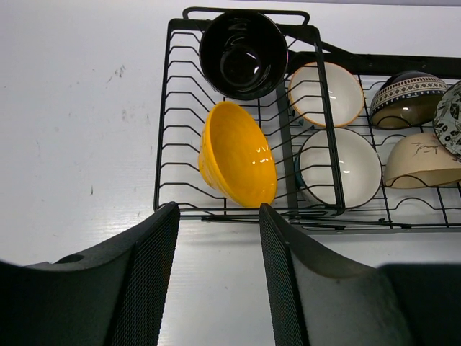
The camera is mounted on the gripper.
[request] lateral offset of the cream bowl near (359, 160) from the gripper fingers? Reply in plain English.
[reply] 0.175 metres to the right or so.
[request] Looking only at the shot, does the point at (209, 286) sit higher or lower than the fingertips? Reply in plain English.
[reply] The point at (209, 286) is lower in the shot.
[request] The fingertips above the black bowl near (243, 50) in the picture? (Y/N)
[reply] N.
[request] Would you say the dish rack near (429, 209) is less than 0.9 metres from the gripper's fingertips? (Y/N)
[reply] Y
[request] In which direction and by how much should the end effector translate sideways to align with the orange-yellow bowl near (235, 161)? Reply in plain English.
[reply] Maybe 0.012 metres to the right.
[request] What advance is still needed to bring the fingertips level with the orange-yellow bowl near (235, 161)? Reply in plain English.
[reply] About 0.142 metres, forward only.
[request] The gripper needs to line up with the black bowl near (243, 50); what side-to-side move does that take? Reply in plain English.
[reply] That's 0.022 metres to the right.
